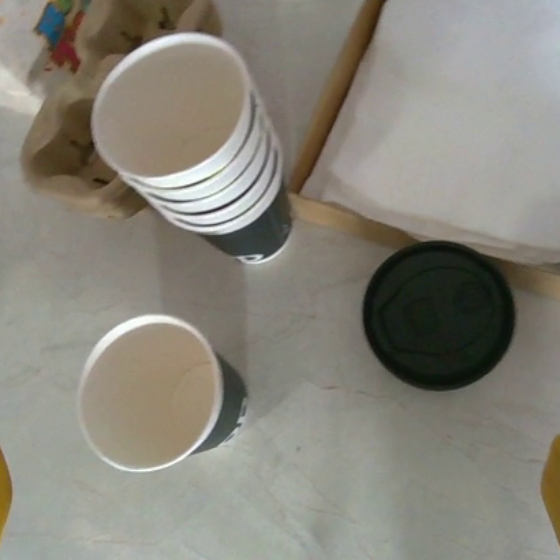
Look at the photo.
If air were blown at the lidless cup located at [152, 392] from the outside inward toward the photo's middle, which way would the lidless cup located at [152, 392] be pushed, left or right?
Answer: right
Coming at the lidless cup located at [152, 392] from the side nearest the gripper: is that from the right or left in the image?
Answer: right
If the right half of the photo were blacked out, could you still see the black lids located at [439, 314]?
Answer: no
